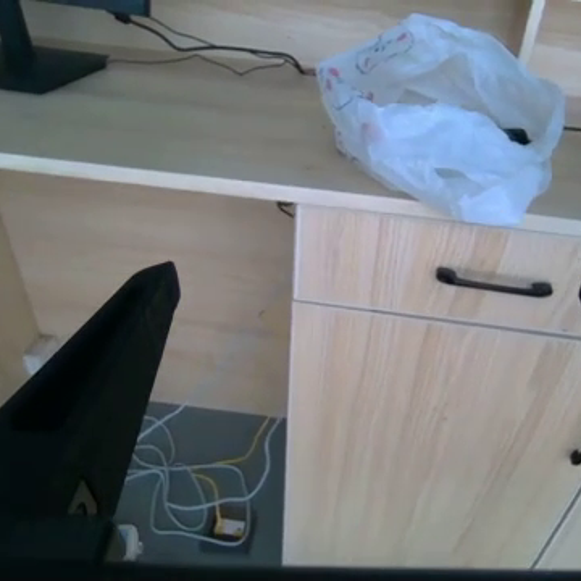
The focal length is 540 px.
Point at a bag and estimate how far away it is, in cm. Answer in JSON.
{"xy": [443, 112], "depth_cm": 47.5}
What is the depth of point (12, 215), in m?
1.111
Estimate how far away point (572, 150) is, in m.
0.687
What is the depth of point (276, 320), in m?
1.241
